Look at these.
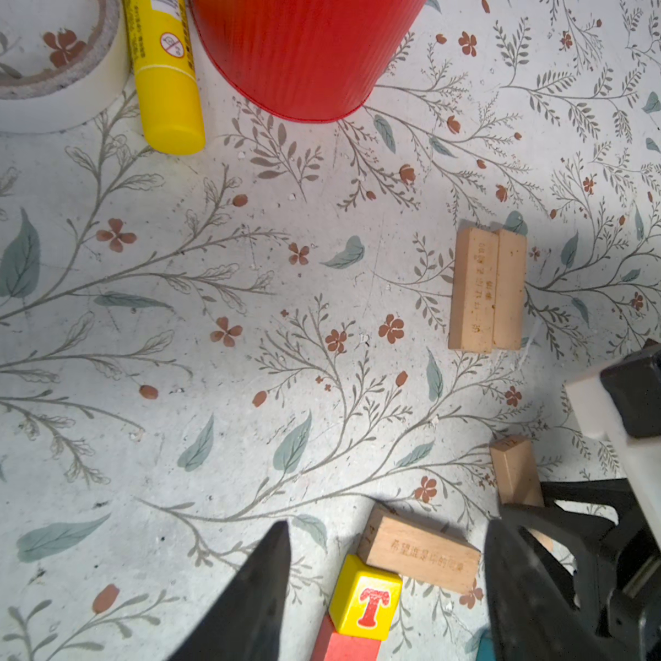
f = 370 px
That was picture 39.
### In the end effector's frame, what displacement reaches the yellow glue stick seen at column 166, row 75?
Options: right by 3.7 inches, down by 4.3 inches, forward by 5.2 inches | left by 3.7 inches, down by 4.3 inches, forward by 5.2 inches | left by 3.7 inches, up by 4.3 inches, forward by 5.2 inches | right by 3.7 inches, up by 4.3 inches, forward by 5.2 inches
left by 3.7 inches, up by 4.3 inches, forward by 5.2 inches

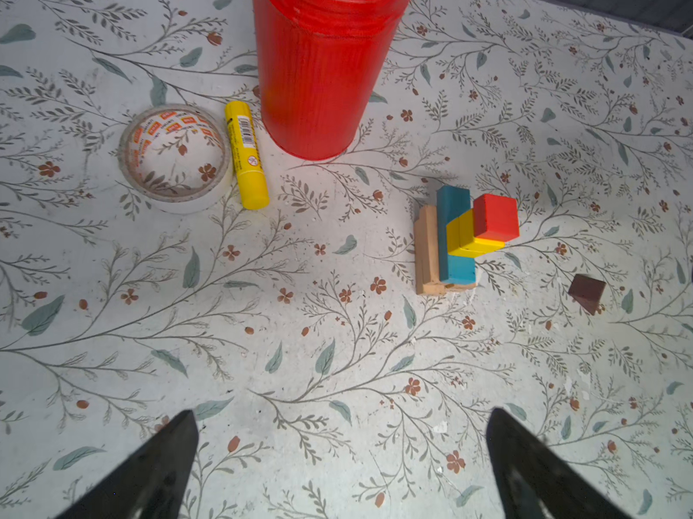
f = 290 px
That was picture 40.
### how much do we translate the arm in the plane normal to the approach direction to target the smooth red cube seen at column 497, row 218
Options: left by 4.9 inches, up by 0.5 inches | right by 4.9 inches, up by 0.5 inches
right by 4.9 inches, up by 0.5 inches

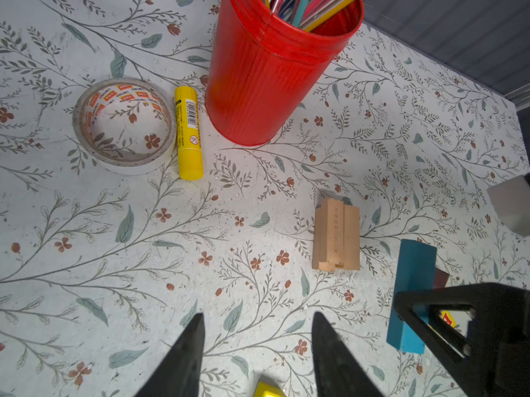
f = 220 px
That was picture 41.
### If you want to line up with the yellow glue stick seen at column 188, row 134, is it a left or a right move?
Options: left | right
left

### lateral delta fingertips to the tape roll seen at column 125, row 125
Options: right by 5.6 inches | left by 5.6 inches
left by 5.6 inches

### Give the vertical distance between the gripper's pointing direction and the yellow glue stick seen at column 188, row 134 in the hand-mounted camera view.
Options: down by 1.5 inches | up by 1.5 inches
up by 1.5 inches

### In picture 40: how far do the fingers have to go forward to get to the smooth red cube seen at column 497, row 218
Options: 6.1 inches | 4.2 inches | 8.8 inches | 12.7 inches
6.1 inches

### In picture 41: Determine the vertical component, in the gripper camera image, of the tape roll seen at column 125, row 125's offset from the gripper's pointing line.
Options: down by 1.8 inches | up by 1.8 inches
up by 1.8 inches

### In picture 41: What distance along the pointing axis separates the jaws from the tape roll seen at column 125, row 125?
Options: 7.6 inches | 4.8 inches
7.6 inches

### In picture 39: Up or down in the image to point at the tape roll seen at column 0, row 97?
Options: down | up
up

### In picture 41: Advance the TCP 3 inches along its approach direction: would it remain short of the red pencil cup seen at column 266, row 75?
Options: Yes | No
Yes

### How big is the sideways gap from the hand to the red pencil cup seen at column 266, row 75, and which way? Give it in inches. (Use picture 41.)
Right by 0.4 inches.

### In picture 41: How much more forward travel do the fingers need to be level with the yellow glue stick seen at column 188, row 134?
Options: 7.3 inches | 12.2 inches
7.3 inches

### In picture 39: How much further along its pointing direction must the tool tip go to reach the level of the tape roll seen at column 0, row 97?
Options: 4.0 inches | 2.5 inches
4.0 inches

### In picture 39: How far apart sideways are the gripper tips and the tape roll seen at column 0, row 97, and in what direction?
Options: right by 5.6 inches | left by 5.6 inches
left by 5.6 inches

